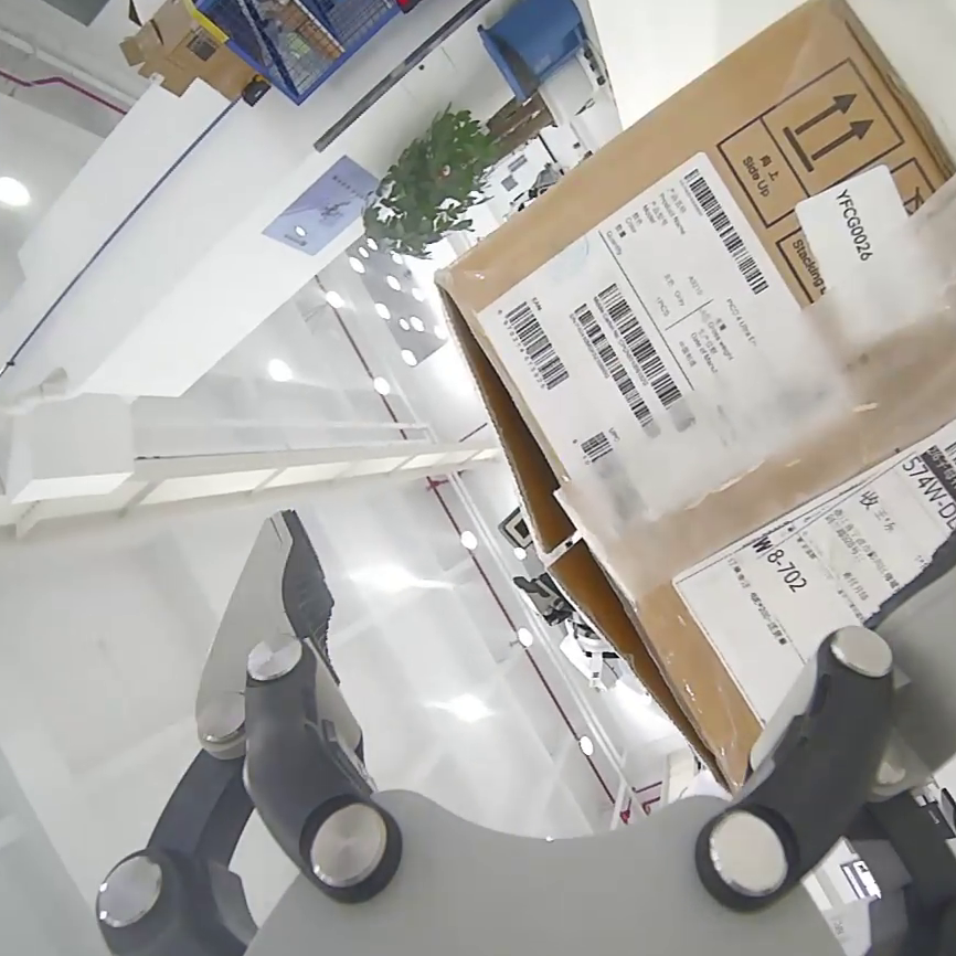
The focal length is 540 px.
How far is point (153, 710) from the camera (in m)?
3.032
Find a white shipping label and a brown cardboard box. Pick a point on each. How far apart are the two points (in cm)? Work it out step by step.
White shipping label: at (669, 310), depth ≈ 18.7 cm
Brown cardboard box: at (807, 104), depth ≈ 16.7 cm
Gap across the image ≈ 7.8 cm
Depth gap = 18.7 - 16.7 = 2.0 cm
Straight-line distance = √(gap across the image² + depth gap²) = √(7.8² + 2.0²) = 8.1 cm
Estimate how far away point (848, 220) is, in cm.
16.9
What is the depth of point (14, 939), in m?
2.120
